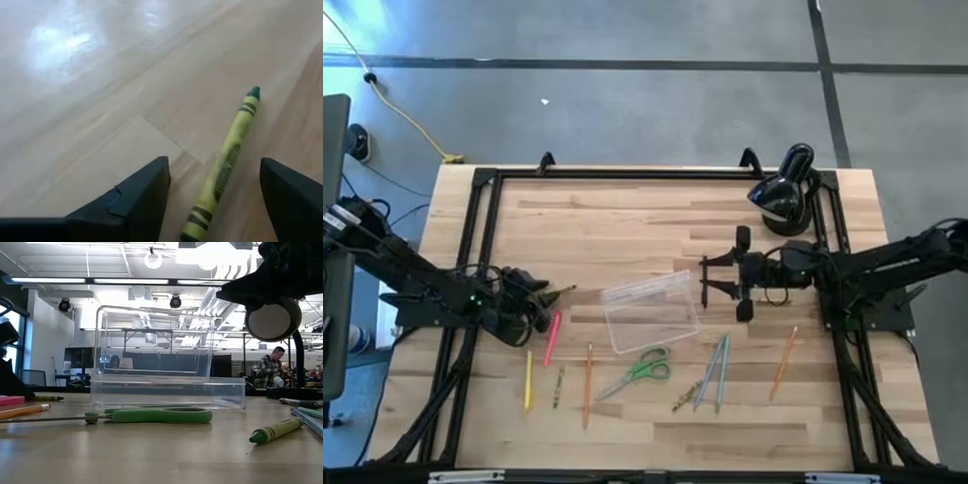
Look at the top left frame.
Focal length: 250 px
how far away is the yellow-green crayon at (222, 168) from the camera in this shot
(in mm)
90

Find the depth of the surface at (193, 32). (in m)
0.143

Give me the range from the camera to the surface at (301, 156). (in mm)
97

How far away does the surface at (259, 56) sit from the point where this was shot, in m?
0.131

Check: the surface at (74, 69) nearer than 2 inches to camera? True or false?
false

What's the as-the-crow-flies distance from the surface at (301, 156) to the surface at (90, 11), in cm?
14.5

